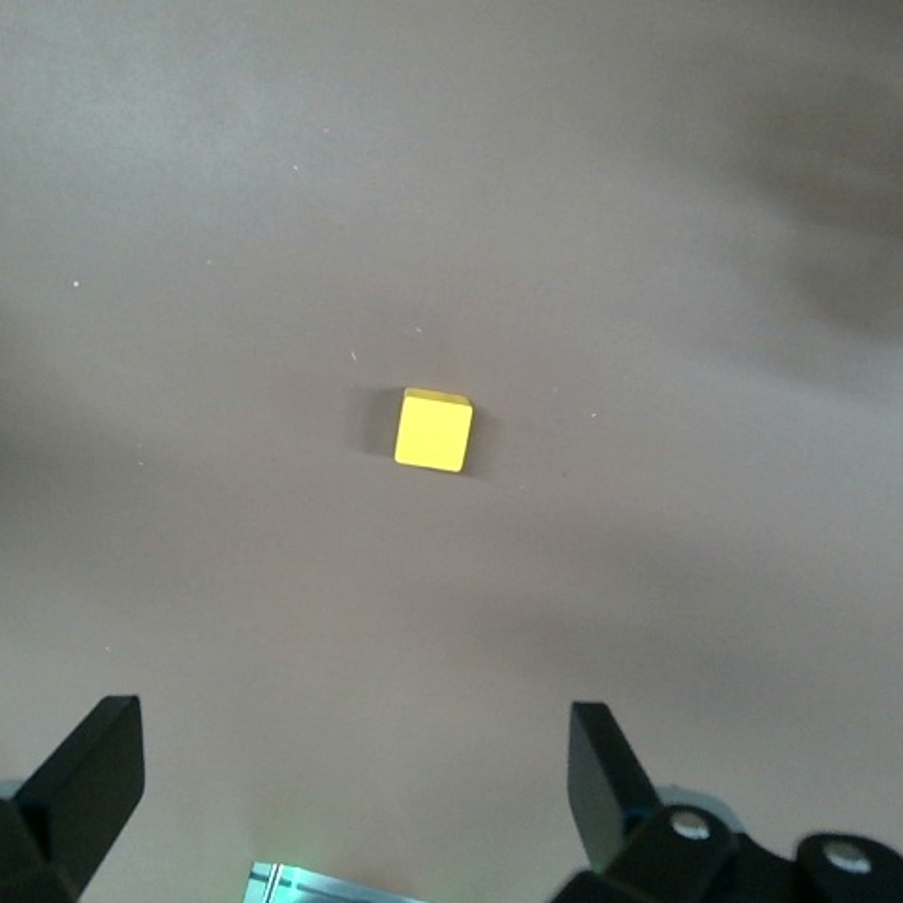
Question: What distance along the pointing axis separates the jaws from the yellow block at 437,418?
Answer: 15 in

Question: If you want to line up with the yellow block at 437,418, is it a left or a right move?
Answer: Right

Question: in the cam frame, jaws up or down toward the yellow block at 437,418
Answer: Up

